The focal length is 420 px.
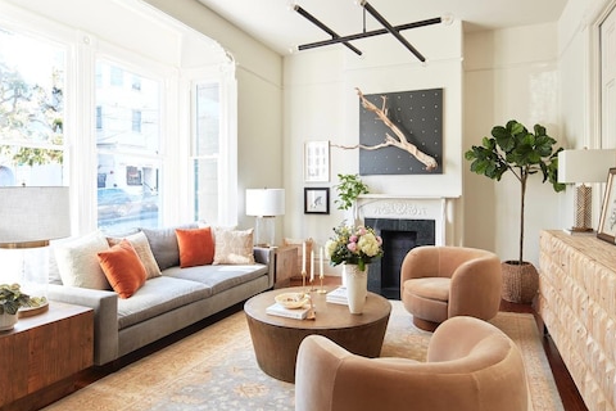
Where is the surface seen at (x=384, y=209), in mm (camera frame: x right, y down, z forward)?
(965, 49, 5240)

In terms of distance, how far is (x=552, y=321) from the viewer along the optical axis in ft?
9.47

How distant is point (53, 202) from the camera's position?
2.55 metres

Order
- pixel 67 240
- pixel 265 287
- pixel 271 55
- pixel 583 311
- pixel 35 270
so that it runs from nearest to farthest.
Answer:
1. pixel 583 311
2. pixel 35 270
3. pixel 67 240
4. pixel 265 287
5. pixel 271 55

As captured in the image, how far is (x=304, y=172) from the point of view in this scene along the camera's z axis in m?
6.06

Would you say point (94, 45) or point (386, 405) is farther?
point (94, 45)

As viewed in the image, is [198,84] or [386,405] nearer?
[386,405]

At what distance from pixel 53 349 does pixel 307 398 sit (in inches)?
68.2

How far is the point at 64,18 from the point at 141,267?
94.2 inches

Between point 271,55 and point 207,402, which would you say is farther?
point 271,55

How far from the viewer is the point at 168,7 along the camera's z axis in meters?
4.01

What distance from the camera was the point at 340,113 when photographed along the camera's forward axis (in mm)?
5806

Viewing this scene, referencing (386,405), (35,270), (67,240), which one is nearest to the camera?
(386,405)

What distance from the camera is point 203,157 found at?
542 centimetres

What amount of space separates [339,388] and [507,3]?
4464mm

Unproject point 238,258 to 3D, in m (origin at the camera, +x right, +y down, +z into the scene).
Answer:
(-0.73, 0.55, 4.47)

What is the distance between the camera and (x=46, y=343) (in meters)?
2.45

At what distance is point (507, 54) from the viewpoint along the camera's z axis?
16.2 ft

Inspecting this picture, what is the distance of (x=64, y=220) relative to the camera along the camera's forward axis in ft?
8.59

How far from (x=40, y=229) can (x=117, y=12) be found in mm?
2876

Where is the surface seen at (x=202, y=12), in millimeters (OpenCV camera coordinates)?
(-1146, -2103, 4491)

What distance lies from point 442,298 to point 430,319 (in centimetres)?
21

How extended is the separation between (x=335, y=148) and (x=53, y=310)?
4010 mm
